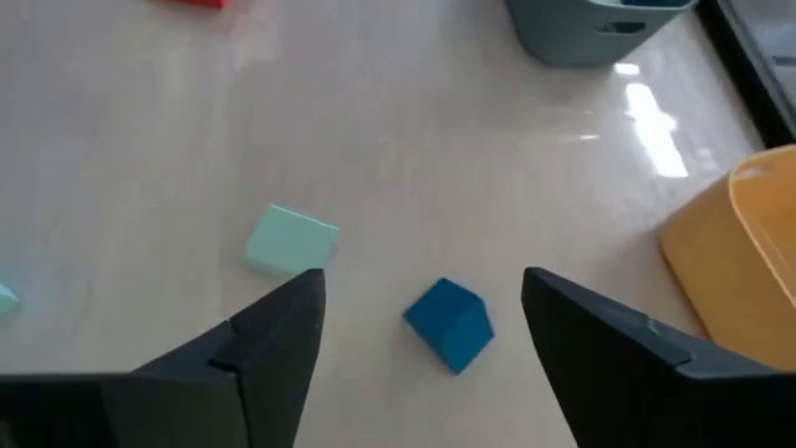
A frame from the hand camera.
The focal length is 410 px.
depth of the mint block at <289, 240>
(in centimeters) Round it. 20 centimeters.
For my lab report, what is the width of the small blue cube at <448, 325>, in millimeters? 40 millimeters.
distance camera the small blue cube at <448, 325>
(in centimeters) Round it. 19 centimeters.
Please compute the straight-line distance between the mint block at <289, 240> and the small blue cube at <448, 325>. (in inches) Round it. 3 inches.
